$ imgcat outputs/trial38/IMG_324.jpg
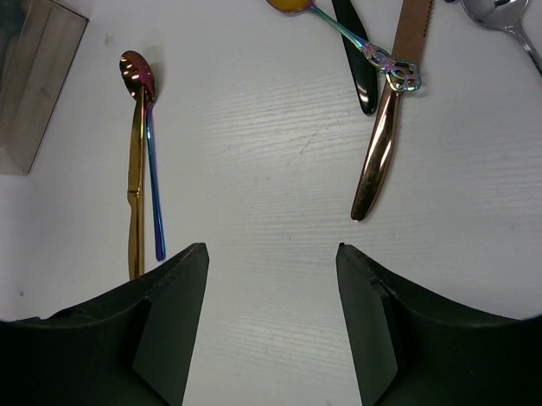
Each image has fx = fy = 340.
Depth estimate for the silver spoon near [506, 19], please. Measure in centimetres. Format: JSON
{"value_cm": 20.0}
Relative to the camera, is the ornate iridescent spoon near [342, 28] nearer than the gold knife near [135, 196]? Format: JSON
{"value": true}
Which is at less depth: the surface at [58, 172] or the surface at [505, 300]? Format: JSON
{"value": "surface at [505, 300]"}
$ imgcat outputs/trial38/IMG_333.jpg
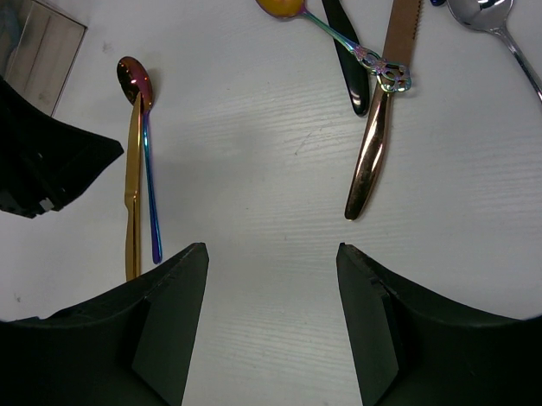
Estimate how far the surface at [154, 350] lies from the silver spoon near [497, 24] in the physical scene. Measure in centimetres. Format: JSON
{"value_cm": 25.4}
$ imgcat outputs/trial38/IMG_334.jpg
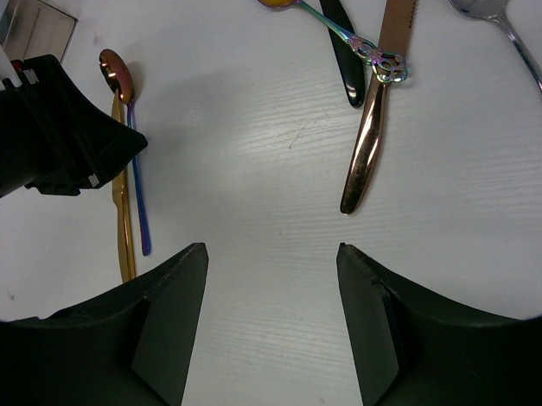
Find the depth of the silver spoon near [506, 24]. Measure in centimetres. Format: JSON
{"value_cm": 19.9}
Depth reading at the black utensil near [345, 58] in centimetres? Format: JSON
{"value_cm": 24.0}
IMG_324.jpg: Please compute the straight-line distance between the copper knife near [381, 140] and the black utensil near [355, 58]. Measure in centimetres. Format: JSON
{"value_cm": 6.2}
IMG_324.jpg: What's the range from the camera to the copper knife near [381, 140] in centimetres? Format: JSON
{"value_cm": 23.4}
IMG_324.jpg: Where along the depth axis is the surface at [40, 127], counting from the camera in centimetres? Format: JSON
{"value_cm": 43.5}
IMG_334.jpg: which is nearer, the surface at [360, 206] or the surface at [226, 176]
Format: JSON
{"value": "surface at [360, 206]"}
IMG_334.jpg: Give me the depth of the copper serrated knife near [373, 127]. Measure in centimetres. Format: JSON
{"value_cm": 23.2}
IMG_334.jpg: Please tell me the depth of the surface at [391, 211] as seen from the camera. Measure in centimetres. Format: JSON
{"value_cm": 23.1}
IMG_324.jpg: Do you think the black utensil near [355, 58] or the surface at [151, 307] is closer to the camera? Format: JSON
{"value": "surface at [151, 307]"}
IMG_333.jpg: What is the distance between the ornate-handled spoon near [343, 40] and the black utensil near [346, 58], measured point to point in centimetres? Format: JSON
{"value_cm": 1.2}
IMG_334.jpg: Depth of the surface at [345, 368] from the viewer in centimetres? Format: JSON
{"value_cm": 24.5}
